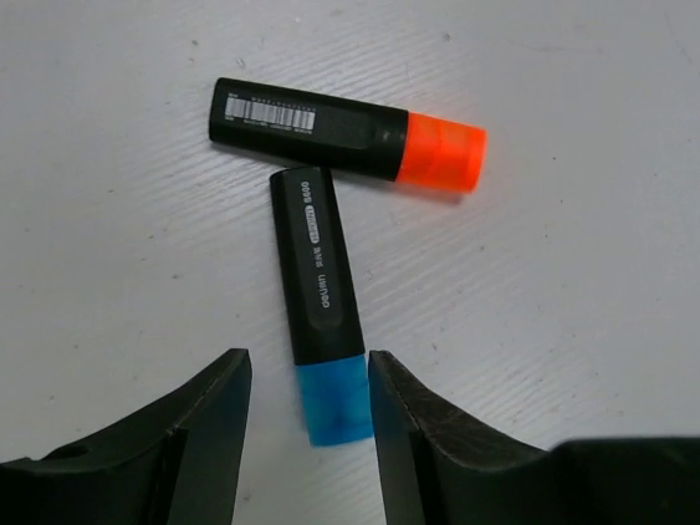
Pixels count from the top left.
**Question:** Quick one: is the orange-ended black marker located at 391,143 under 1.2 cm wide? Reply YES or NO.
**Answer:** NO

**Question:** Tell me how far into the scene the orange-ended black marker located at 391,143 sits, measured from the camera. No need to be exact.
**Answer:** 18 cm

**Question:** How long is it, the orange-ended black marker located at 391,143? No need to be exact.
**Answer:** 10 cm

